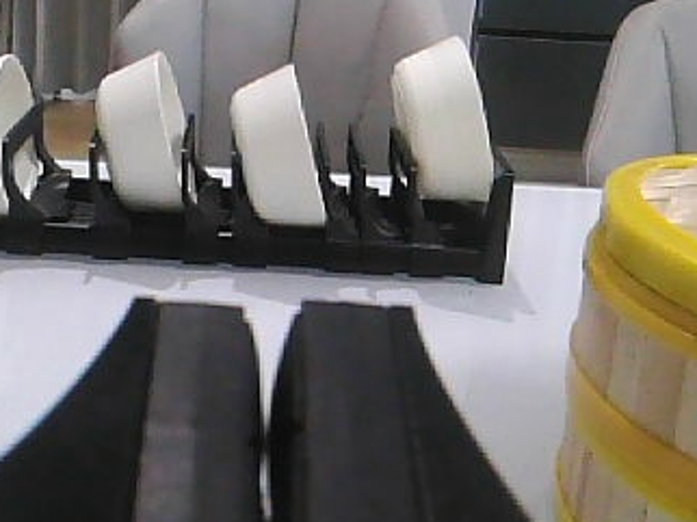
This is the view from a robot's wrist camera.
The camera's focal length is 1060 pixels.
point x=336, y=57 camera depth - 150.0 centimetres.
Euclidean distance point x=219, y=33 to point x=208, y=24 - 2.0 centimetres.
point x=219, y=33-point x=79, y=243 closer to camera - Point x=79, y=243.
